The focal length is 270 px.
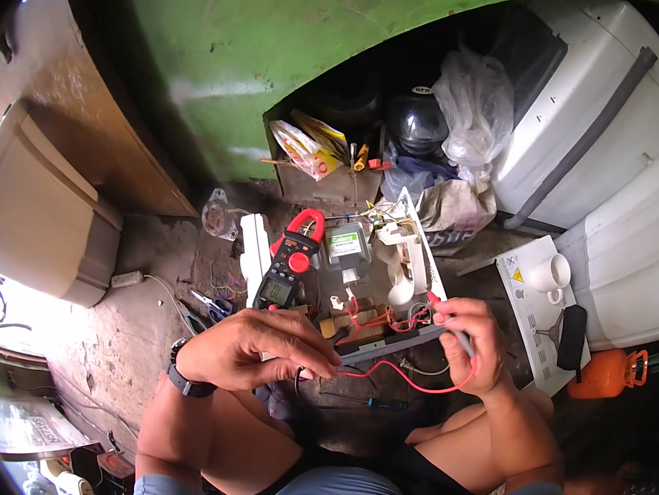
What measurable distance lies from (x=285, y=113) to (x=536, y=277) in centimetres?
86.4

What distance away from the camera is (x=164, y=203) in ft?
2.734

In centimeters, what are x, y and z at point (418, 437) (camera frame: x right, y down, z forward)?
(20.3, 46.6, 50.5)

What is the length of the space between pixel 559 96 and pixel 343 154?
0.597m

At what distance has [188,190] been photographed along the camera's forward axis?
2.847 ft

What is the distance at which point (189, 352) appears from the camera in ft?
0.755

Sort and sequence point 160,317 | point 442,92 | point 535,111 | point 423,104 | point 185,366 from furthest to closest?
point 160,317, point 423,104, point 442,92, point 535,111, point 185,366

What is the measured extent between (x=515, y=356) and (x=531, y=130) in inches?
30.12

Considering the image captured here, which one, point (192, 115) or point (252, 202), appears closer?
point (192, 115)

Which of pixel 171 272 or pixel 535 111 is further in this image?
pixel 171 272

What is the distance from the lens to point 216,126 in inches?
24.48

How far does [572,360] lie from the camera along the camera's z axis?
47.2 cm

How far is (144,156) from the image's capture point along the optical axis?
0.601 metres

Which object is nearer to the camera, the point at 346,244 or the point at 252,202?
the point at 346,244

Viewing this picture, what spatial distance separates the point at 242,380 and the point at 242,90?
0.555 m

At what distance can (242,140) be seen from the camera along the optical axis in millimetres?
666

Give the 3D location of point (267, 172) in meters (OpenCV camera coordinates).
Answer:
(-0.191, -0.229, 0.784)

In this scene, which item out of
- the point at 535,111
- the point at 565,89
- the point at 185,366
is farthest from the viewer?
the point at 535,111

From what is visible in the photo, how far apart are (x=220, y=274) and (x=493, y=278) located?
0.979 m

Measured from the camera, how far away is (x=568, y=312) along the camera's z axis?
0.520 metres

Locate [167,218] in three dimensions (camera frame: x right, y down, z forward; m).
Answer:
(-0.668, -0.113, 0.951)

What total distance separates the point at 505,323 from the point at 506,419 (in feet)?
2.163

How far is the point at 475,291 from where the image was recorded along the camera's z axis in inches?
32.69
